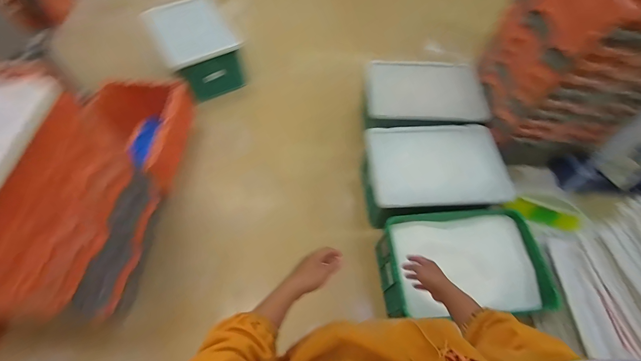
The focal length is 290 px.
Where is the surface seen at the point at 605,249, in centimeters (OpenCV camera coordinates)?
(115.0, 28.0, 118.4)

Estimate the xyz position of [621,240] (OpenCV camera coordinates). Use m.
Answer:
(1.185, 0.236, 1.154)

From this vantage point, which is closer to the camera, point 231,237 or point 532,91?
point 532,91

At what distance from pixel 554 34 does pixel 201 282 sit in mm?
2142

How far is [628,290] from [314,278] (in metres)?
1.32

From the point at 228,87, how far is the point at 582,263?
2207 mm

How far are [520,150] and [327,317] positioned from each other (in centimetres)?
146.1

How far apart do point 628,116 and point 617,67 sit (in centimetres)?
37.2

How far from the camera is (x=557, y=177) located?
183.5cm

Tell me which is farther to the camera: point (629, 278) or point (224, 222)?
point (224, 222)

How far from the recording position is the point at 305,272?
0.56 m

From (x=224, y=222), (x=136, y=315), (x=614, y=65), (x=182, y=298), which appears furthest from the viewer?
(x=224, y=222)

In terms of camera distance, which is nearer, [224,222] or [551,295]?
[551,295]

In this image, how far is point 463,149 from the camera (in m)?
1.56

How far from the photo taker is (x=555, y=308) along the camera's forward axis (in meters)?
1.21

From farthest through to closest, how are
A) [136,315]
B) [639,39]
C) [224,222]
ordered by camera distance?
[224,222], [136,315], [639,39]

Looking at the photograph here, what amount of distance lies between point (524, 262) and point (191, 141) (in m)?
2.04

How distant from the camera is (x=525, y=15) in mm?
1365

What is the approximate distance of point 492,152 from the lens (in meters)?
1.53

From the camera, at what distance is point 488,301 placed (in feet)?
4.07

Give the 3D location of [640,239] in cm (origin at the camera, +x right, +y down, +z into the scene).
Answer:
(121.3, 22.3, 111.0)

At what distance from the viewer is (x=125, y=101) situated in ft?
5.38

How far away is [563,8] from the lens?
1.17 metres
